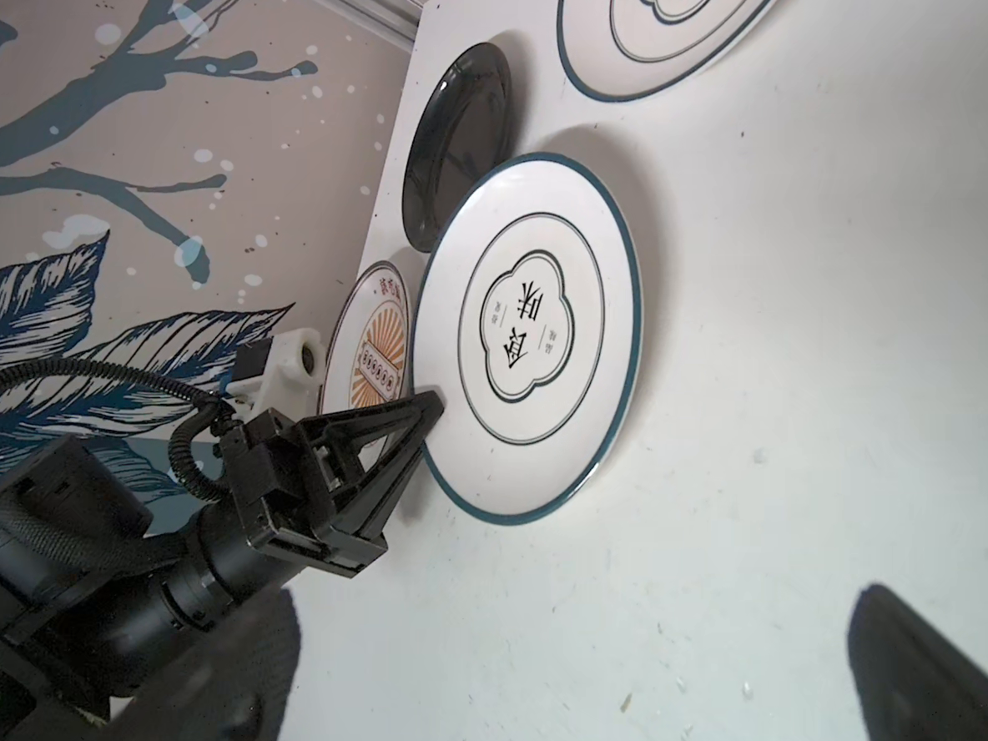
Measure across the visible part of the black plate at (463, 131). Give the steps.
True span ≈ 14.9 cm
Edge pixels: (422, 251), (497, 48)
Apparent span = sqrt((497 - 422)^2 + (251 - 48)^2) = 216 px
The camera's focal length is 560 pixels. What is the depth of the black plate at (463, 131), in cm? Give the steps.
Distance from the camera = focal length * true span / apparent span = 560 * 14.9 / 216 = 38.6 cm
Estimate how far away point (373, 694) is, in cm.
36.1
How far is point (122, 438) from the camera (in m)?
0.516
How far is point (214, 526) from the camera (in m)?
0.292
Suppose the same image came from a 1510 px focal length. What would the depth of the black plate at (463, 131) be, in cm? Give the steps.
Distance from the camera = focal length * true span / apparent span = 1510 * 14.9 / 216 = 104.2 cm
